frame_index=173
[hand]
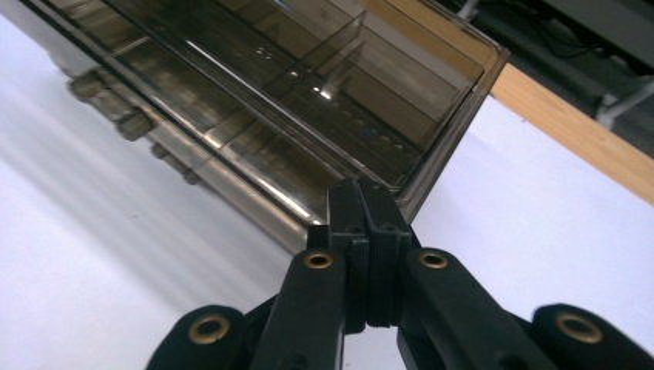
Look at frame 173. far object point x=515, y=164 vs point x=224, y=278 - point x=515, y=164
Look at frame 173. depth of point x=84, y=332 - 6.6 in
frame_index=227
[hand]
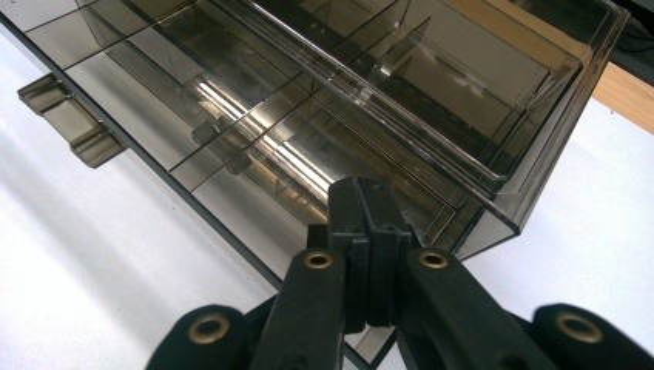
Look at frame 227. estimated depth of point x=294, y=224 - 7.3 in
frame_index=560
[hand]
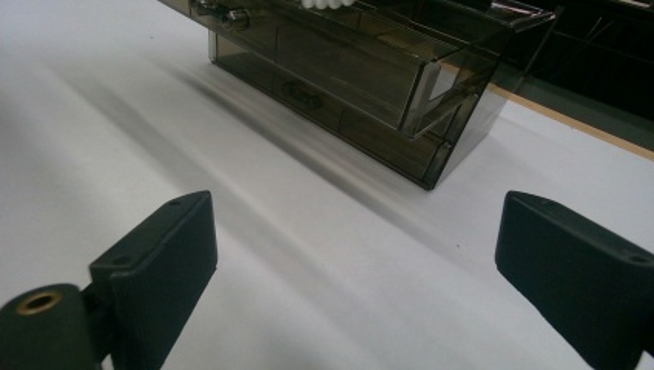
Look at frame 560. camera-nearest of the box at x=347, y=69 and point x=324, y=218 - the box at x=347, y=69
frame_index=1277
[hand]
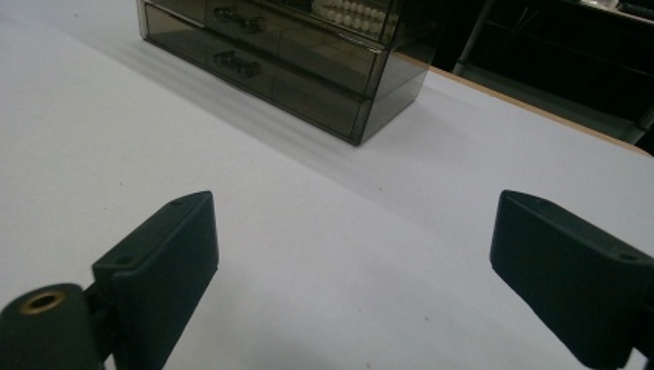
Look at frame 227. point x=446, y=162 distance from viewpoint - 3.2 in
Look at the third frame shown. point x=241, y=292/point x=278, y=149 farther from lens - point x=278, y=149
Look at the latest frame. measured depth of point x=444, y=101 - 14.0 in
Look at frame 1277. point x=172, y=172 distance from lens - 7.3 in
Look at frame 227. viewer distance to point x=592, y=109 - 10.6 in
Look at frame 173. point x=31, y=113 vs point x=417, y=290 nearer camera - point x=417, y=290
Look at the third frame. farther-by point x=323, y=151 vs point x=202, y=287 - 6.0 in
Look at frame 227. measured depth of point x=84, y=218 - 6.7 in
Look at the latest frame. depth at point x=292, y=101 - 10.0 in
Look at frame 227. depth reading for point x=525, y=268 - 7.7 in
